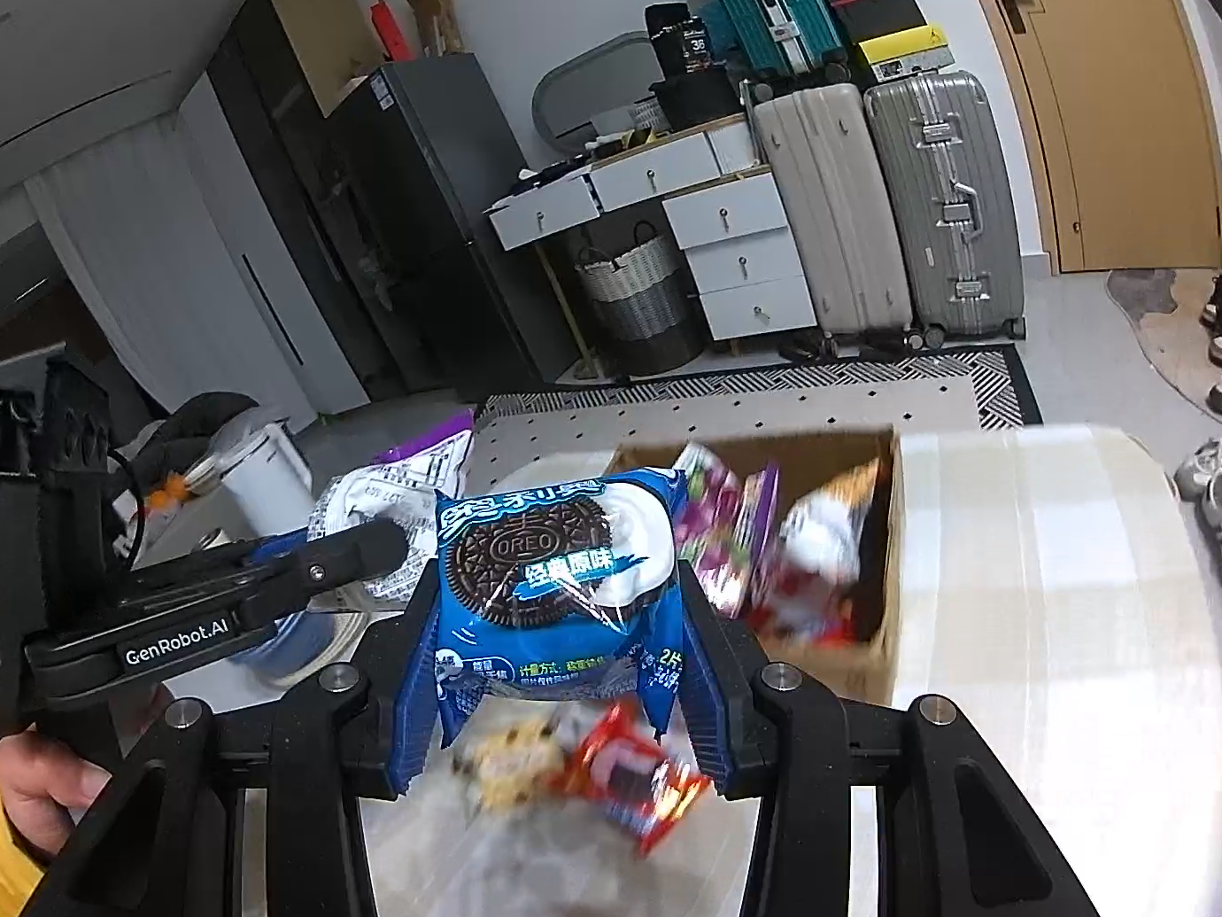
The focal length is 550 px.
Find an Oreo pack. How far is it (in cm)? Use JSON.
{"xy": [559, 585], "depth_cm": 10.1}
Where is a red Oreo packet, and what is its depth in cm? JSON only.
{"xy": [618, 769], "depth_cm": 27.0}
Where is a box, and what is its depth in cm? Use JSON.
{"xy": [809, 456], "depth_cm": 33.1}
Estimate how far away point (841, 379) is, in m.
1.470
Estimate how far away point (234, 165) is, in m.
2.588
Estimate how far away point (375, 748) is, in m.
0.064
